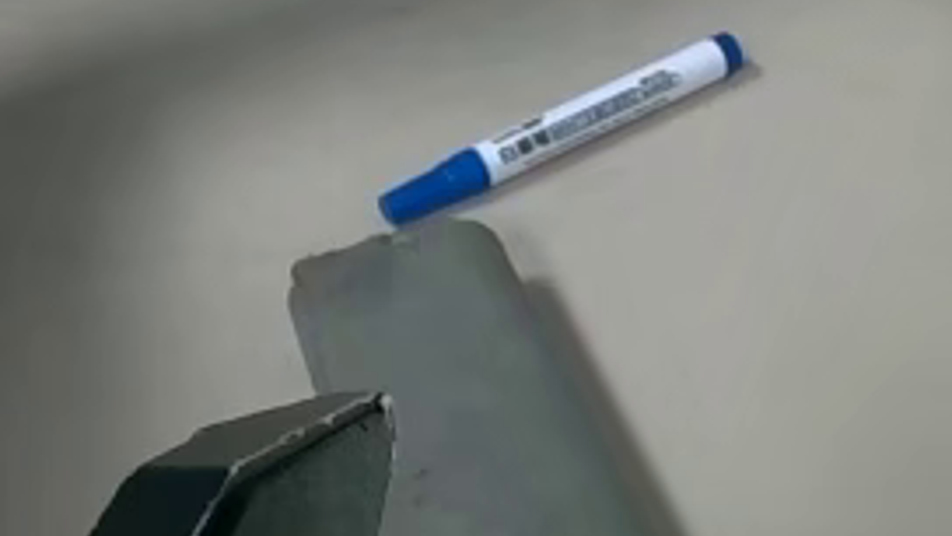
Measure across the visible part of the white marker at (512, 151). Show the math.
Real size ~ 12.2 cm
Opposite edges: (381, 212), (740, 46)
Apparent size = sqrt((740 - 381)**2 + (212 - 46)**2) = 396 px
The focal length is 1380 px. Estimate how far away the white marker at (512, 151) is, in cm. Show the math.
Distance = focal length * real size / apparent size = 1380 * 12.2 / 396 = 42.5 cm
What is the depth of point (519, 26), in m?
0.45
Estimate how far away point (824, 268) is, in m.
0.38
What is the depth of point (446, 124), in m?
0.41
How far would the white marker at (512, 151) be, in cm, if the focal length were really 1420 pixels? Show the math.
Distance = focal length * real size / apparent size = 1420 * 12.2 / 396 = 43.7 cm
